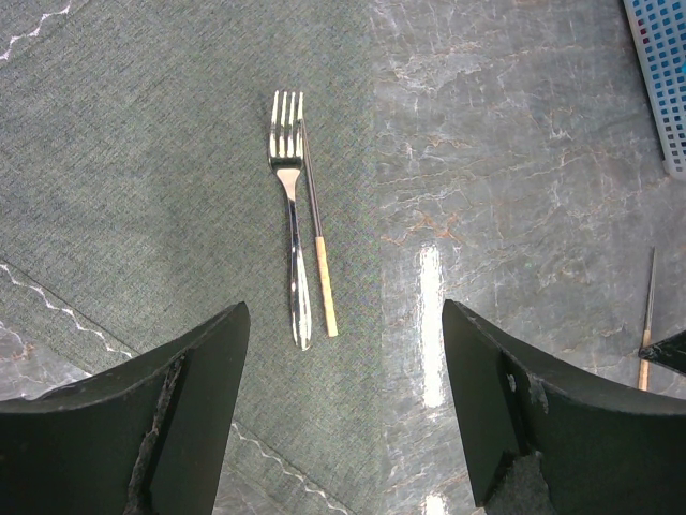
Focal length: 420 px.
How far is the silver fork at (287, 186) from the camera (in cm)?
32.3
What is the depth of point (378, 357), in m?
0.36
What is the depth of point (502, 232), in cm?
41.7
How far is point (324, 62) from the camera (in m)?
0.33
